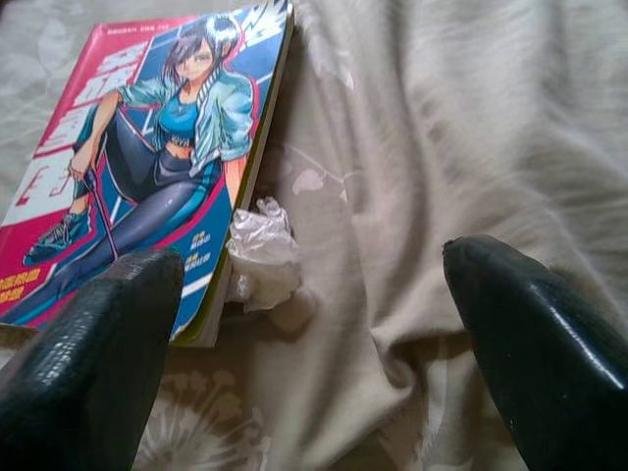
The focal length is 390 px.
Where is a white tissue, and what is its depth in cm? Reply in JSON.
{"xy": [262, 247], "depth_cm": 17.3}
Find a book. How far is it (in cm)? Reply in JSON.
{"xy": [147, 157], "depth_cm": 20.2}
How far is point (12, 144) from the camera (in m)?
0.239
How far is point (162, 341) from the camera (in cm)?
8.6
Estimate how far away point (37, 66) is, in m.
0.263
